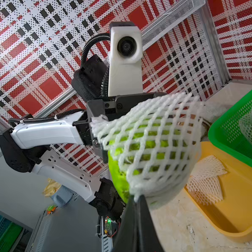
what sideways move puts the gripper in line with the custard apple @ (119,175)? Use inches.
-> Left 0.4 inches.
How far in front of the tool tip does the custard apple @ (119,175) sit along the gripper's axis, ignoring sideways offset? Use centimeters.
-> 0.8 centimeters.
